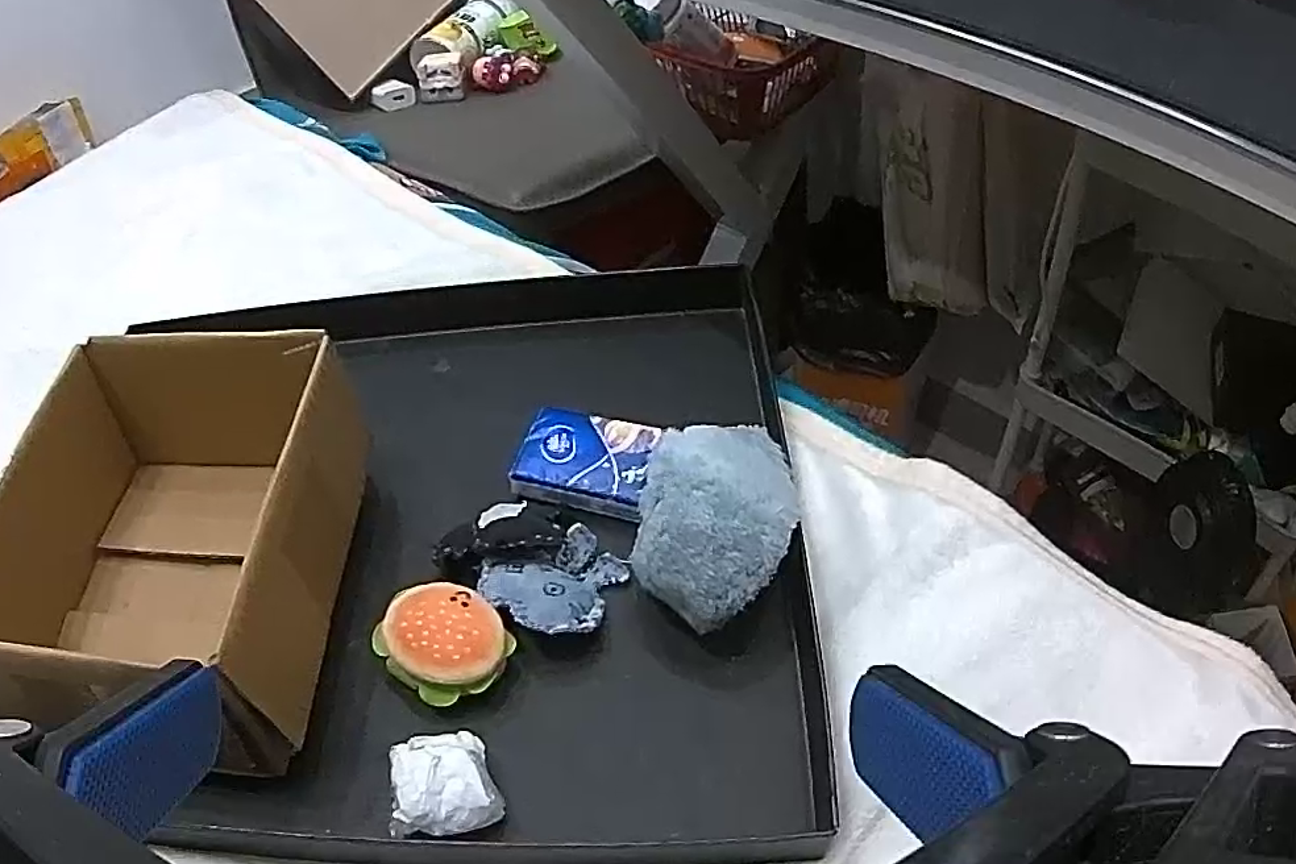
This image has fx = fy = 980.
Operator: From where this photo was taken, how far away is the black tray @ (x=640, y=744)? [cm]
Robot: 39.7 cm
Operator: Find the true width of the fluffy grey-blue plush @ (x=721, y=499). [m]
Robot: 0.063 m
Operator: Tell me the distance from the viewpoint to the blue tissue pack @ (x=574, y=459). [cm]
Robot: 48.7 cm
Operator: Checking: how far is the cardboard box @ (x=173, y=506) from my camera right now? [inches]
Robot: 20.2 in
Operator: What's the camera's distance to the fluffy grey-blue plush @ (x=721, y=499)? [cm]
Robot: 39.3 cm
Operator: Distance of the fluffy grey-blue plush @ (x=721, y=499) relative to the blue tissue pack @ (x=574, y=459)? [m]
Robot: 0.110 m
